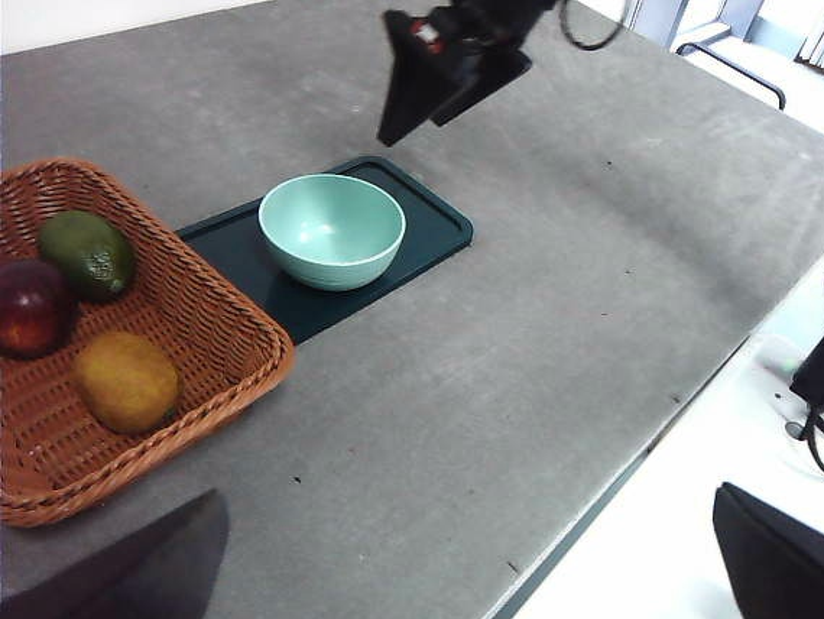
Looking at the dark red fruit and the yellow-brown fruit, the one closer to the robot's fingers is the yellow-brown fruit.
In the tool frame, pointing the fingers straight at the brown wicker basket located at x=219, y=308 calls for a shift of 18.4 cm to the left and 6.9 cm down.
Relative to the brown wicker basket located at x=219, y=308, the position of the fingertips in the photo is lower.
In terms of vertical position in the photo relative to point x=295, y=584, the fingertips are further up.
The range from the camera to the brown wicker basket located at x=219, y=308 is 47.4 cm.
